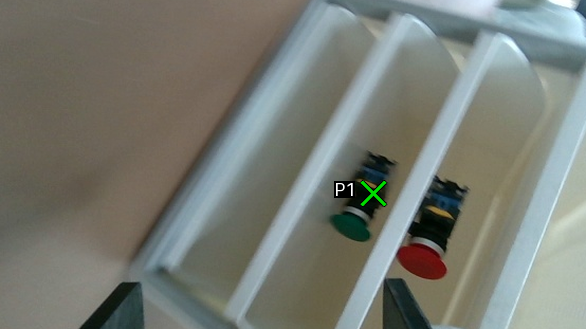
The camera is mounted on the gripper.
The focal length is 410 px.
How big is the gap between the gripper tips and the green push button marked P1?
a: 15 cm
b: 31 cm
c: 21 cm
c

